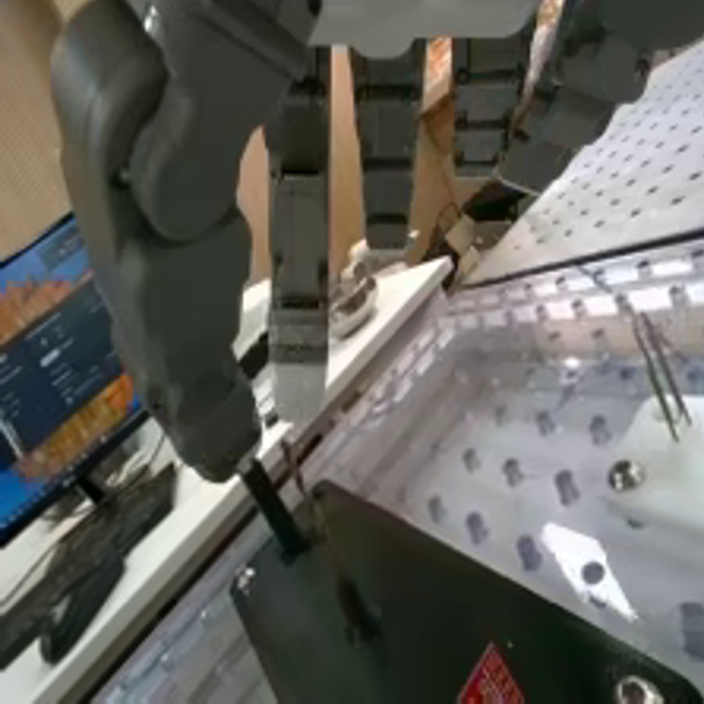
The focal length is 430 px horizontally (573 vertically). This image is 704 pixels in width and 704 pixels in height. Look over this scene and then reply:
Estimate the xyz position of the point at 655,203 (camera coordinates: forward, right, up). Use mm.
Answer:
(271, 194, 72)

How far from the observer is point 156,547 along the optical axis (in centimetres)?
57.5

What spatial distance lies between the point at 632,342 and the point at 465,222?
8.679 feet

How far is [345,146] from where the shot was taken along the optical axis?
297.6 centimetres

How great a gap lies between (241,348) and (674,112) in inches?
34.05

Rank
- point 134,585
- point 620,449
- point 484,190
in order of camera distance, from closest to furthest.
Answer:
1. point 620,449
2. point 134,585
3. point 484,190

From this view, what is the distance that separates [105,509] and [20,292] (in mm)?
344

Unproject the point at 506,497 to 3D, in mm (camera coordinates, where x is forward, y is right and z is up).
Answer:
(169, 61, -43)

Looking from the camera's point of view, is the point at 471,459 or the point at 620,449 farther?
the point at 471,459

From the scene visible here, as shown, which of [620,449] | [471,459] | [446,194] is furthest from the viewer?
[446,194]

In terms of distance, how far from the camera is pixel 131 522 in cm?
67.9

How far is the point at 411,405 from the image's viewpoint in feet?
0.903

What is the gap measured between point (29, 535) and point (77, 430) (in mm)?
477

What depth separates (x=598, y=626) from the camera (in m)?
0.115

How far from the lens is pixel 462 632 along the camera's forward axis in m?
0.127

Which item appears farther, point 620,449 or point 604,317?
point 604,317

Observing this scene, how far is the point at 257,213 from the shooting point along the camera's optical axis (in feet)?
8.354

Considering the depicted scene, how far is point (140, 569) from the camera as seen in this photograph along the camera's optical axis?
55.1 cm

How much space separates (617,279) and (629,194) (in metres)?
0.104

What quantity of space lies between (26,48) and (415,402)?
2.901 meters

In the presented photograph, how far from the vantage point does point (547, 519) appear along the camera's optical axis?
150mm

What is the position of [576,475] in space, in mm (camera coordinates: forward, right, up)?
(156, 82, -34)

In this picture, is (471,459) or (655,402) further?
(471,459)
